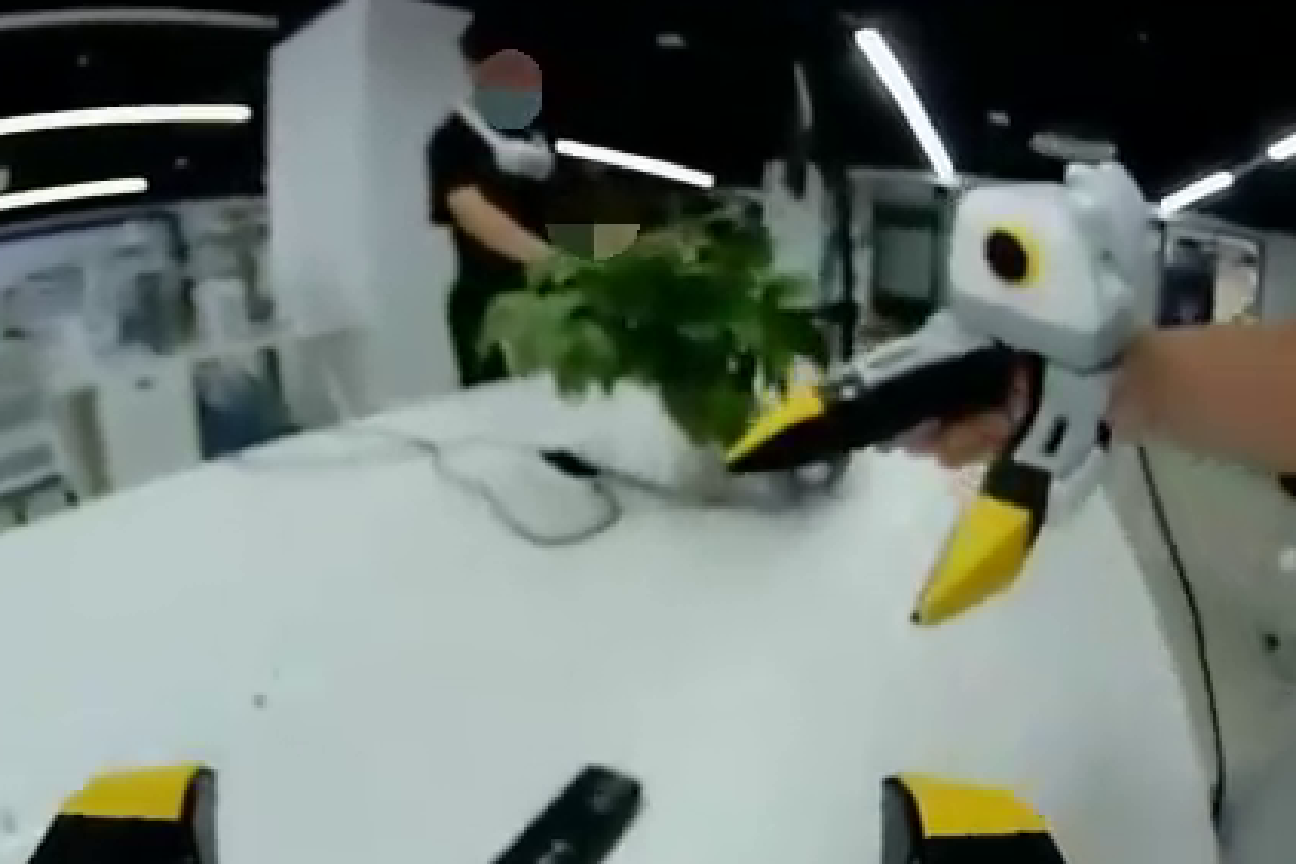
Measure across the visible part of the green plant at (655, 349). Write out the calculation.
Actual span ~ 20.0 cm
Edge pixels: (626, 248), (677, 425)
Apparent span = sqrt((677 - 626)**2 + (425 - 248)**2) = 184 px
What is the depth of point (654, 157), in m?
3.58
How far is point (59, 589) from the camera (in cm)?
51.5
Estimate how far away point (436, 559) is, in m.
0.60
